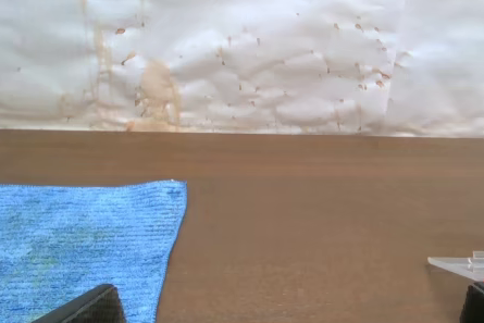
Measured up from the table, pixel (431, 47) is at six inches.
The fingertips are seven inches off the table.
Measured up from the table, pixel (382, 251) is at zero inches.
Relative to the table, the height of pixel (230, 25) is seven inches.
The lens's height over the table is ten inches.
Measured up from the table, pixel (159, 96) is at two inches.
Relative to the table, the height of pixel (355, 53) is six inches.
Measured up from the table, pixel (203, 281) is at zero inches.
